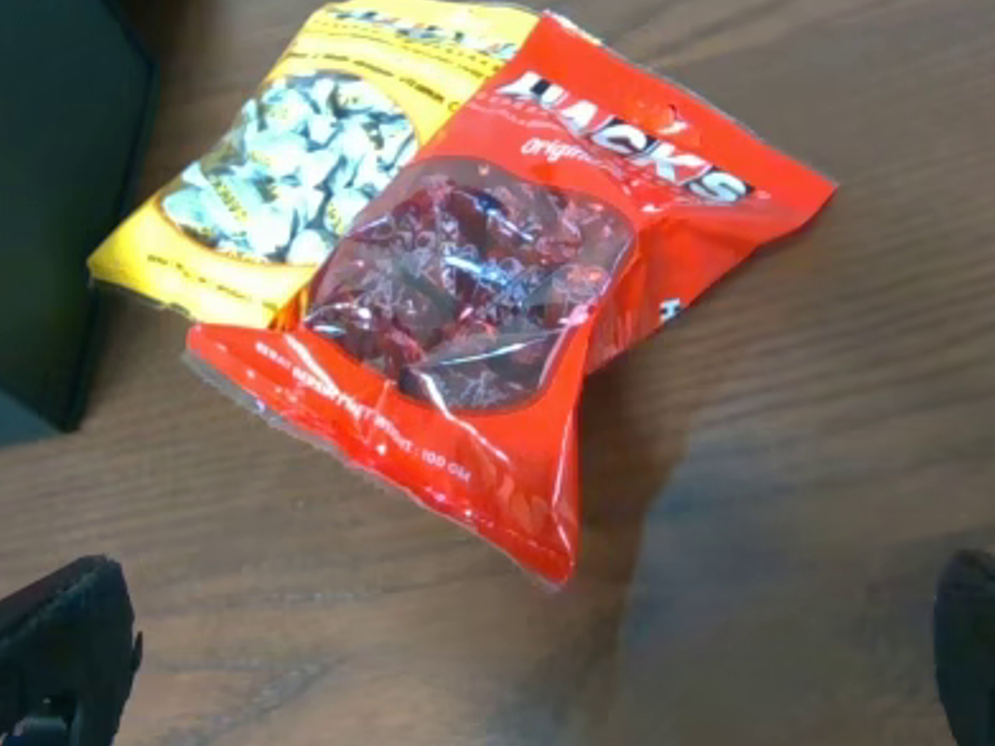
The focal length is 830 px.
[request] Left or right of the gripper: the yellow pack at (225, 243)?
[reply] left
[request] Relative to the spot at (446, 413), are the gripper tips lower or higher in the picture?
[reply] lower
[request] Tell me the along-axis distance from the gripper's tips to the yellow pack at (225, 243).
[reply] approx. 0.169 metres
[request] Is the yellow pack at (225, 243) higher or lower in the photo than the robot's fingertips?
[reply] higher
